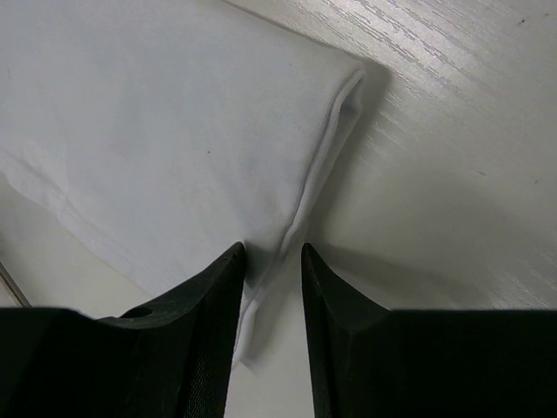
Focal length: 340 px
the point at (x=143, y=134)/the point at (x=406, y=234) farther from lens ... point at (x=143, y=134)
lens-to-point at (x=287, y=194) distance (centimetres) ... 12.9
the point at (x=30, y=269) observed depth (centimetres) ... 37.1
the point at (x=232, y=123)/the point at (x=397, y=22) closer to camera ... point at (x=397, y=22)
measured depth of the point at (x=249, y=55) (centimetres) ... 12.3
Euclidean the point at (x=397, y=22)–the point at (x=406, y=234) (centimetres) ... 6.9
